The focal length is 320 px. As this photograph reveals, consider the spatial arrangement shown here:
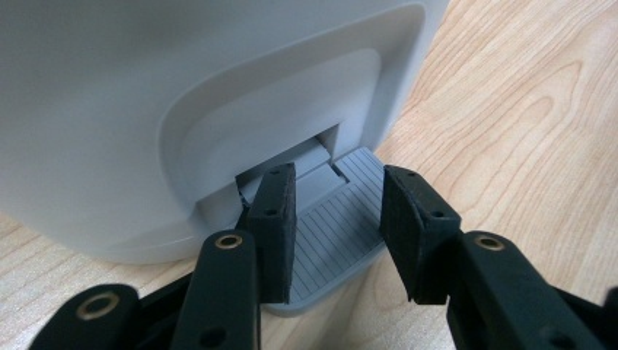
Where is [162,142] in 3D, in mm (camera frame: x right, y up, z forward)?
(-29, 7, 63)

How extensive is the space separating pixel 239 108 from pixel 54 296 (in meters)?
0.094

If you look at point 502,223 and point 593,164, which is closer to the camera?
point 502,223

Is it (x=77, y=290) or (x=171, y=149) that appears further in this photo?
(x=77, y=290)

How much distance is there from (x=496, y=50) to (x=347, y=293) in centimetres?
18.3

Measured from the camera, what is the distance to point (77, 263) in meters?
0.110

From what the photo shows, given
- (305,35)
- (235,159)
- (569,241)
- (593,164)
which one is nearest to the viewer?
(305,35)

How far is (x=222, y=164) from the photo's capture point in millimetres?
84

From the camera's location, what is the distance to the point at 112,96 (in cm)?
5.1

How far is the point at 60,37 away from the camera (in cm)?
4.2

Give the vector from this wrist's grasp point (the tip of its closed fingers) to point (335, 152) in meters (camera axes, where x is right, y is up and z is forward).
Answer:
(0.000, 0.016, 0.001)

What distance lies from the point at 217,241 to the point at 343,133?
6.7 cm

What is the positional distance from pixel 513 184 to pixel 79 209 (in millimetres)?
158

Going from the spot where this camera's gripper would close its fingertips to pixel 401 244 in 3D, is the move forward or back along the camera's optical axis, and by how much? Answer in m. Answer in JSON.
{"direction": "back", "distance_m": 0.032}

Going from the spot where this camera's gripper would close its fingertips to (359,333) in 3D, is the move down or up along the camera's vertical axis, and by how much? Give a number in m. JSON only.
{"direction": "down", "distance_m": 0.044}

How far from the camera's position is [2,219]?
0.387 ft

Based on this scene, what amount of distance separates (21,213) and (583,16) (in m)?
0.329

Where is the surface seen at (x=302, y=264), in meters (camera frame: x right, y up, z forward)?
(-0.002, -0.026, 0.092)

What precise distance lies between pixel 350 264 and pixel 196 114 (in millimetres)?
61

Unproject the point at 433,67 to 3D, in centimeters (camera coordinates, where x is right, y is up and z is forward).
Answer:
(7.3, 6.3, 18.4)

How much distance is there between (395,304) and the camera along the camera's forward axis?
0.354 feet

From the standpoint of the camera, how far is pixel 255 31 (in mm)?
56

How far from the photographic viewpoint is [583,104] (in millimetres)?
173

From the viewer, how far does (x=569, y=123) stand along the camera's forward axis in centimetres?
16.3

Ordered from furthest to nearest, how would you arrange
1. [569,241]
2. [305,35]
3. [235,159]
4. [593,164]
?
[593,164]
[569,241]
[235,159]
[305,35]

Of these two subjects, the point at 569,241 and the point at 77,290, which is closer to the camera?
the point at 77,290

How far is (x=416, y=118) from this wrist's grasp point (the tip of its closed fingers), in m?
0.072
